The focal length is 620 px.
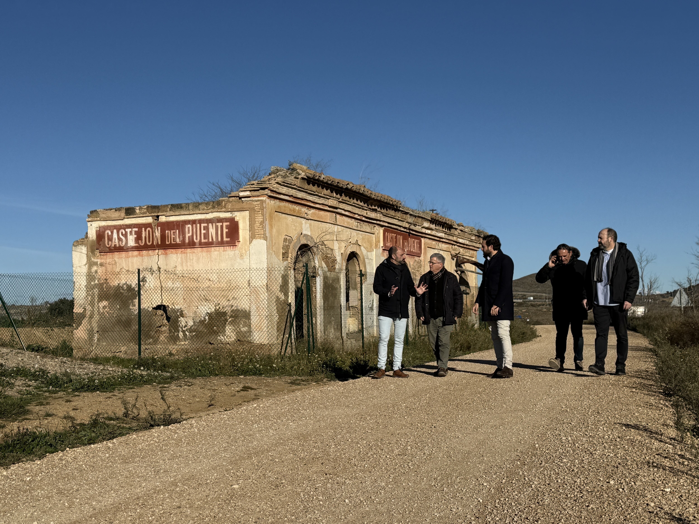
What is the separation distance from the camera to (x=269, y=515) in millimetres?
3744

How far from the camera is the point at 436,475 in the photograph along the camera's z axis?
14.5 ft

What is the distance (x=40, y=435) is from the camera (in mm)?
5969

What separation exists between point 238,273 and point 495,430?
9.25 meters

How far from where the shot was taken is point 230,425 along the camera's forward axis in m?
6.40

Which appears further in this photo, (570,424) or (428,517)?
(570,424)

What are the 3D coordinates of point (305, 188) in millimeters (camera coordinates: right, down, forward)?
(-1105, -1858, 15562)

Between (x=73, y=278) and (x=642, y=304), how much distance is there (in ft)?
144

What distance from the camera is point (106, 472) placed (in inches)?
191

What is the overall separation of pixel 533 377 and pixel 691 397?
217 cm

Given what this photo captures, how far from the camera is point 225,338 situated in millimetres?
13953

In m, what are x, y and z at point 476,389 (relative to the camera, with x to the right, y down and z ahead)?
(1.64, 1.65, 7.93)

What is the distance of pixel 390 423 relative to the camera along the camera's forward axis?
20.0 feet

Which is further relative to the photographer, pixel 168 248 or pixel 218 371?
pixel 168 248

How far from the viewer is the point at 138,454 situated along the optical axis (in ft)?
17.6

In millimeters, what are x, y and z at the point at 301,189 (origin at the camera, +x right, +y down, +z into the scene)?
(-1199, -1795, 15328)

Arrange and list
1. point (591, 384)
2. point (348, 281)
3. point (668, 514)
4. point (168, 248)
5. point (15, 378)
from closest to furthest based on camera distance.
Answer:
point (668, 514) → point (591, 384) → point (15, 378) → point (168, 248) → point (348, 281)

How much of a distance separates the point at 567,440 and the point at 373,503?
215 centimetres

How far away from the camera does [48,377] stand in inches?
394

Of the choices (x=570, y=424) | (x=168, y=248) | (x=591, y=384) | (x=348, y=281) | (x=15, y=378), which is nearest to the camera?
(x=570, y=424)

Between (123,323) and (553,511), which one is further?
(123,323)

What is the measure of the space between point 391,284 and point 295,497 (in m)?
5.31

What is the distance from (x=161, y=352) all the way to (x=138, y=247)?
263 centimetres
